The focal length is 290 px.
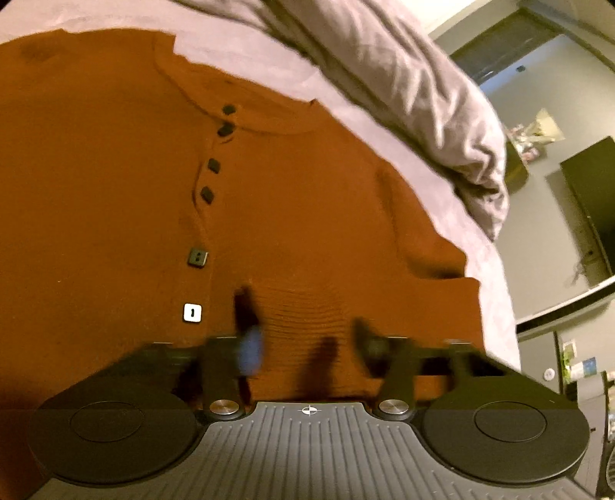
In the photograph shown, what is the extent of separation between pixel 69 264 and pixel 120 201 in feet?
0.147

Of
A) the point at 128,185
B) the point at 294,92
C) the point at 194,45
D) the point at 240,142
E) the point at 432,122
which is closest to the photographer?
the point at 128,185

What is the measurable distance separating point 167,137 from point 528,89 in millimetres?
3034

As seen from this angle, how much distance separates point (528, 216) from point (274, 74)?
2049 millimetres

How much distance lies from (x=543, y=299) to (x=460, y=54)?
3138 mm

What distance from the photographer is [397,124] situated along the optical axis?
0.431 metres

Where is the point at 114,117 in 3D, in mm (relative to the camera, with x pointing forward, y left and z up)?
(139, 125, 88)

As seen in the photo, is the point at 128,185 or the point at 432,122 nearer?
the point at 128,185

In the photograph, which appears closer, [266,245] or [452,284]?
[266,245]

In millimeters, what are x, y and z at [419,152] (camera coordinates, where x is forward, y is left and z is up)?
(459, -196, 177)

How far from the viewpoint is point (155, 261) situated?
13.0 centimetres

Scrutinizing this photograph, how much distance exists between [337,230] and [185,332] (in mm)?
140

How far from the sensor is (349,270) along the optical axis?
0.708 ft

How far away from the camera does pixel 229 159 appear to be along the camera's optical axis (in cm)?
18.8

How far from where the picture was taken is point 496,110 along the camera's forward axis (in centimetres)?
205.9

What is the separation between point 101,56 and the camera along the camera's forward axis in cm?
14.1

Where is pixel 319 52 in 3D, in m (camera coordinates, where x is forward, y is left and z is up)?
(0.362, -0.018, 0.308)

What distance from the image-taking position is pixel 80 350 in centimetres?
8.9

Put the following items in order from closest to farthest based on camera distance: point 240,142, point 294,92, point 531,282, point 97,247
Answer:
1. point 97,247
2. point 240,142
3. point 294,92
4. point 531,282

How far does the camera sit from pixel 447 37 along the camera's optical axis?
2.551 meters

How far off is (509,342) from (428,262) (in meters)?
0.329

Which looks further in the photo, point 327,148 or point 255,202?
point 327,148

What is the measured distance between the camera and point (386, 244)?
0.260 meters
